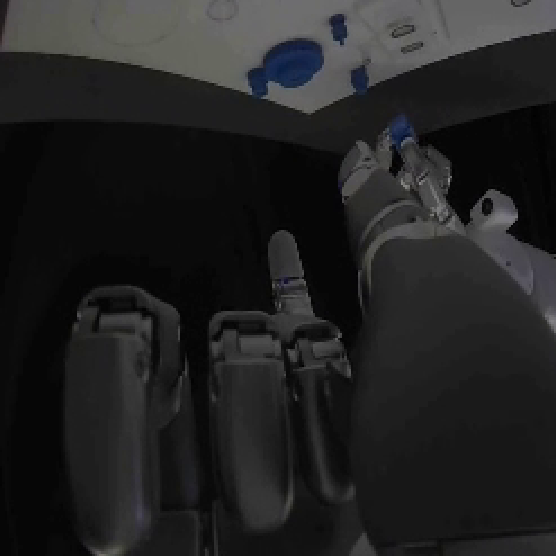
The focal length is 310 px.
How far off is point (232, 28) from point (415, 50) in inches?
7.98

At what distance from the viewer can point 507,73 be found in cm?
34.6

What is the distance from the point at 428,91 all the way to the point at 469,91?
91 millimetres

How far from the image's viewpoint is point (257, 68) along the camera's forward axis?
29.8cm

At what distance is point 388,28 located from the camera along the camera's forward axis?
0.24m

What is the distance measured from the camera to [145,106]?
0.33 meters

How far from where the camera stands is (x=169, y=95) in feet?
1.04

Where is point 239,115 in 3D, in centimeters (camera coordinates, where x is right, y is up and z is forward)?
(-6.3, 18.6, 42.3)

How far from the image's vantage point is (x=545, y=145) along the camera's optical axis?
872 mm

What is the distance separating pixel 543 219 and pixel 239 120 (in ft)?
4.01

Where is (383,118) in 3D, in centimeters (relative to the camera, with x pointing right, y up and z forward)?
(19.8, 25.8, 54.0)

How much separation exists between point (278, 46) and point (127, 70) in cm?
14.4

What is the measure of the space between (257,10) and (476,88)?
42.5 centimetres

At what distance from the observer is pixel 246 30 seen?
23.5cm

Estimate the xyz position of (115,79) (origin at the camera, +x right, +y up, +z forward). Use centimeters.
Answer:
(-16.4, 14.6, 25.6)

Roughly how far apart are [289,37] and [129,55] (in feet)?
0.47

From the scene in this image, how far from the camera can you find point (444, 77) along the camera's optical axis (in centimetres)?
37.2

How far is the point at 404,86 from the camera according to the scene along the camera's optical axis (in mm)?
404
